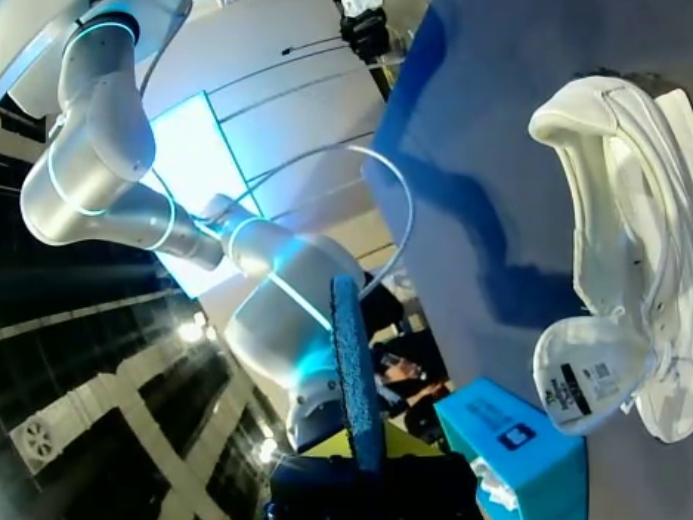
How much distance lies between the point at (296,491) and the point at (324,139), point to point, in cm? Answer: 226.5
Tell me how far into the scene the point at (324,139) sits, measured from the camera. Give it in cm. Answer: 212.5
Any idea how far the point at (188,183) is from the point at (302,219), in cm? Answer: 85.0
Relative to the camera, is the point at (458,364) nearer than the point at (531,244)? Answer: no
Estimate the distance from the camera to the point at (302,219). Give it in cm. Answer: 210.6
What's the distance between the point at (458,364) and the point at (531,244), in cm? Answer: 57.5
